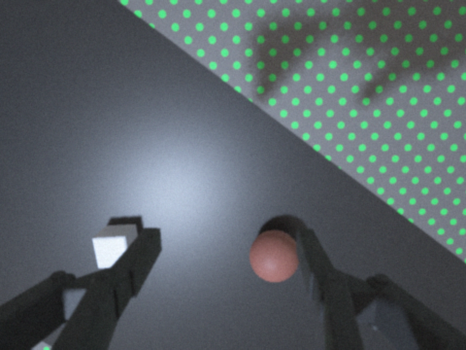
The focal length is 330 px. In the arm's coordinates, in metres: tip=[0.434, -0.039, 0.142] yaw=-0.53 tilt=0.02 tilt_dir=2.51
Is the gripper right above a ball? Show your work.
Ball: at (274, 256)
Spot straight below the gripper: (241, 168)
Gap right in the picture ≈ 0.027 m
Gap up in the picture ≈ -0.060 m
Picture right, in the arm's axes = (cos(yaw), sin(yaw)) = (cos(-0.53), sin(-0.53)) = (0.863, -0.506)
Picture up, in the arm's axes = (-sin(yaw), cos(yaw)) = (0.506, 0.863)
Move = gap right · picture right + gap up · picture up = 0.027 · (0.863, -0.506) + (-0.060) · (0.506, 0.863) = (-0.007, -0.065) m
Target = tip + move = (0.434, -0.039) + (-0.007, -0.065) = (0.427, -0.104) m
Length of the move = √((-0.007)² + (-0.065)²) = 0.065 m
Lined up (within 0.02 m)? 0.065 ≥ 0.02, so no
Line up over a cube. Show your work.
Cube: at (113, 243)
Spot straight below the gripper: (241, 168)
Gap right in the picture ≈ -0.107 m
Gap up in the picture ≈ -0.059 m
Picture right, in the arm's axes = (cos(yaw), sin(yaw)) = (cos(-0.53), sin(-0.53)) = (0.863, -0.506)
Picture up, in the arm's axes = (-sin(yaw), cos(yaw)) = (0.506, 0.863)
Move = gap right · picture right + gap up · picture up = -0.107 · (0.863, -0.506) + (-0.059) · (0.506, 0.863) = (-0.122, 0.003) m
Target = tip + move = (0.434, -0.039) + (-0.122, 0.003) = (0.312, -0.036) m
Length of the move = √((-0.122)² + 0.003²) = 0.122 m
Lined up already (within 0.02 m)? 0.122 ≥ 0.02, so no
